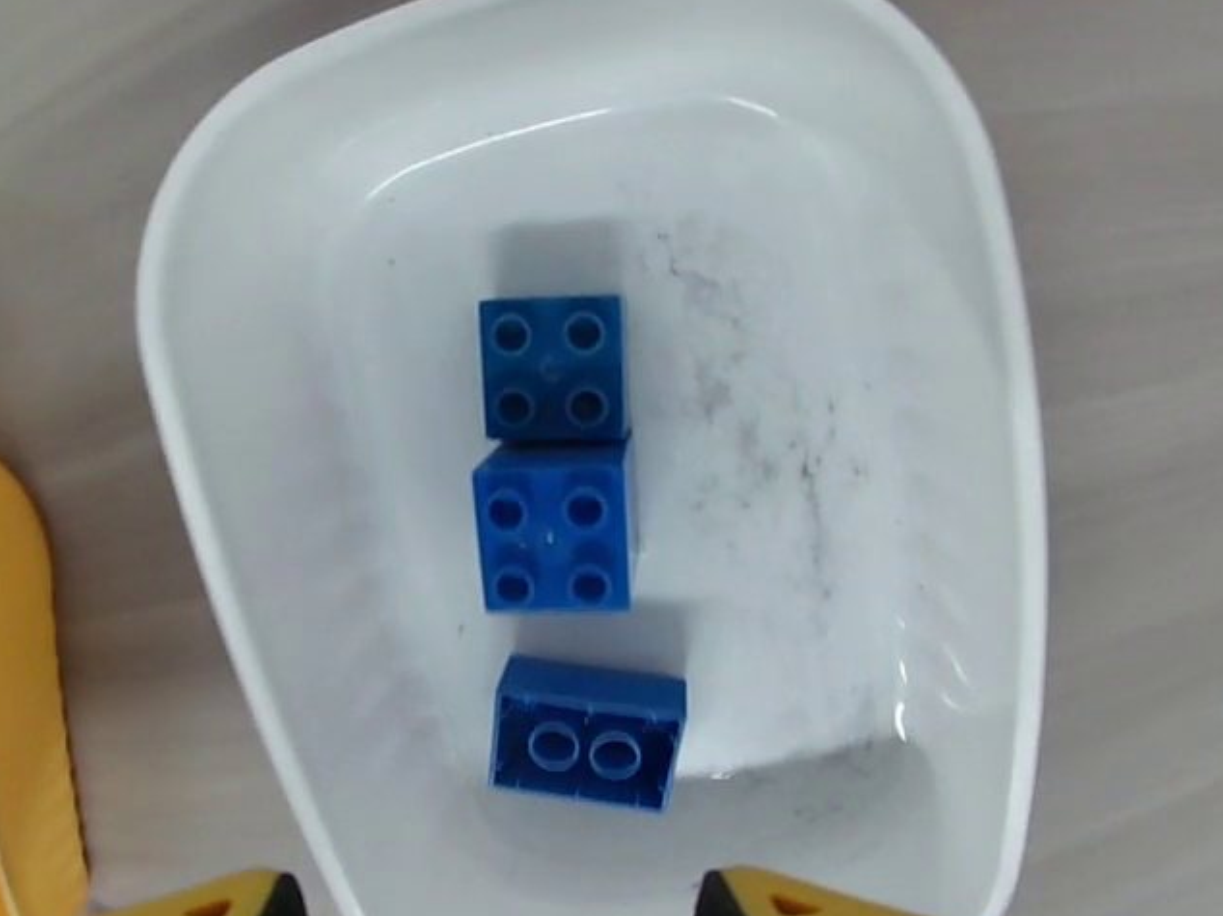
depth order the blue plastic brick near 579,731 vs the white tray - farther	blue plastic brick
the blue plastic brick near 579,731 grip opening (mm)	46
est. distance the blue plastic brick near 579,731 to the white tray near 703,128 (mm)	148
